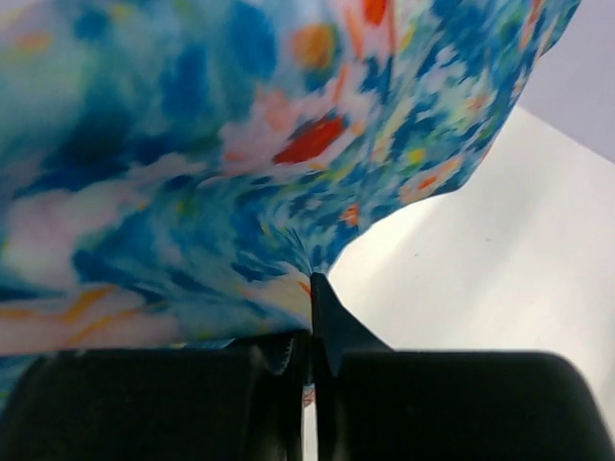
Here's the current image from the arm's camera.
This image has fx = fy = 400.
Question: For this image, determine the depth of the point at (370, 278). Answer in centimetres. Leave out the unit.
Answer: 52.2

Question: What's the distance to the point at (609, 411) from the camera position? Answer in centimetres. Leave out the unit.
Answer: 45.3

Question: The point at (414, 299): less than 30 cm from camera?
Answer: No

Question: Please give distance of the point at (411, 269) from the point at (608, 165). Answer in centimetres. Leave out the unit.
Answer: 39.7

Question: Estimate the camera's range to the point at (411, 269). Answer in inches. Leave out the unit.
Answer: 20.9

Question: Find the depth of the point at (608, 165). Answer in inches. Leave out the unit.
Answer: 24.8

